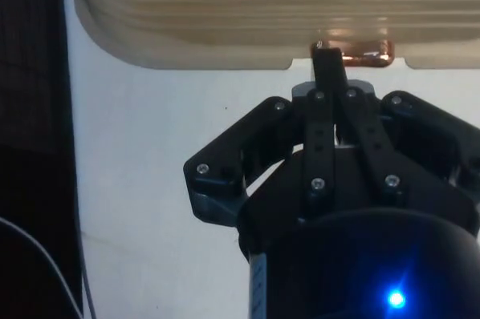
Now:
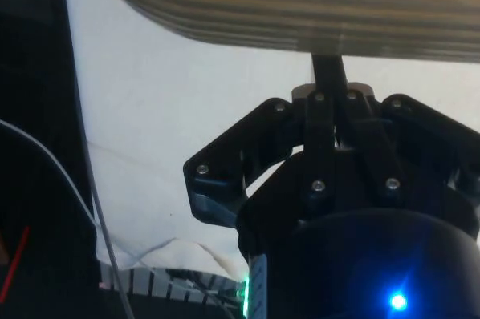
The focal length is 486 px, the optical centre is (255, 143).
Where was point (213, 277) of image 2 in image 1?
out of view
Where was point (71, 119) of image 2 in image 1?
[66, 244]
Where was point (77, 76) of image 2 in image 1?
[77, 166]
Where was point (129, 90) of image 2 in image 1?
[121, 176]
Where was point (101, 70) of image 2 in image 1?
[98, 158]
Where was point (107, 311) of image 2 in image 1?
out of view
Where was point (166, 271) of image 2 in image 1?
out of view
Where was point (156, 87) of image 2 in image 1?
[145, 171]
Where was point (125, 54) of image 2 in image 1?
[119, 142]
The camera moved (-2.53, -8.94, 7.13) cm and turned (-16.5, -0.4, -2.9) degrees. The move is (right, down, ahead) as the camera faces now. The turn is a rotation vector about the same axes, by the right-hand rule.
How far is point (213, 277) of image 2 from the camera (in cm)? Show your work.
Same point in image 1: out of view, so can't triangulate
Depth by eye ~ 92.8 cm
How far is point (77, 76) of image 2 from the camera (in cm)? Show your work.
Same point in image 1: (77, 166)
Lens distortion: small
Corrected for the turn = (77, 166) rotated by (16.5, 0.4, 2.9) degrees = (78, 14)
Disparity in y = 14 - 76 = -62 px
Pixels from centre = 14 - 143 = -129 px
Depth = (focal length * move down - pixels from centre * move ahead) / disparity = (486 * (-8.94) - (-129) * 7.13) / (-62) = (-4344.84 - (-919.77)) / (-62) = -3425.07 / (-62) = 55.2 cm
